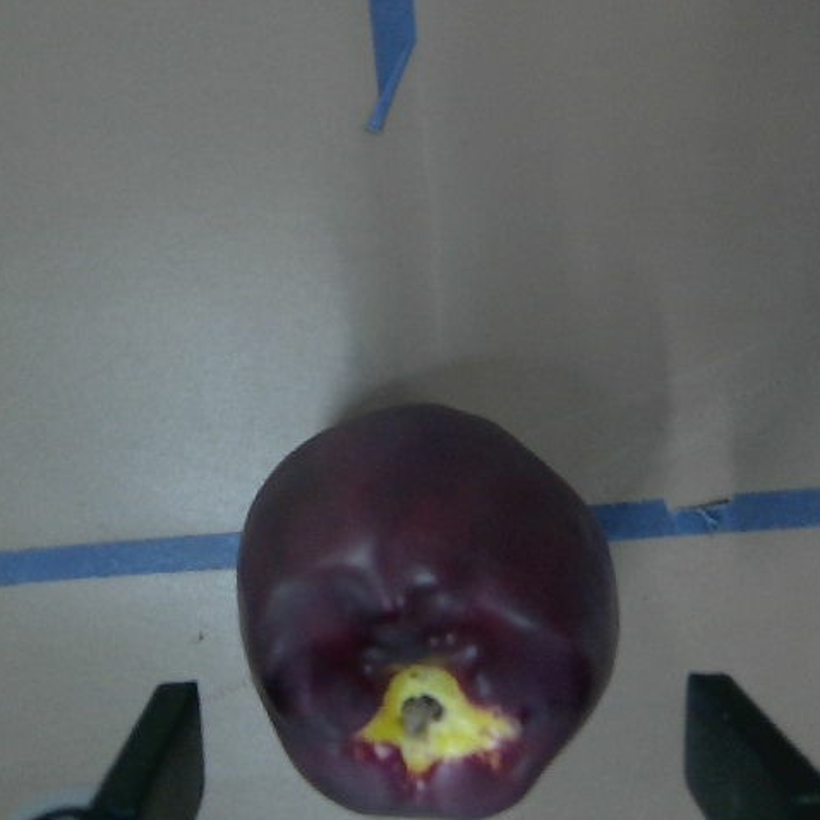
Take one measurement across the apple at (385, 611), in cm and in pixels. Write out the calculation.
Real size ~ 6.9 cm
Edge pixels: (239, 611), (616, 611)
Apparent size = 616 - 239 = 377 px
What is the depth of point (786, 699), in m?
0.201
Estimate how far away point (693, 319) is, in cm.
18.4
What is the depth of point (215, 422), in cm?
20.2
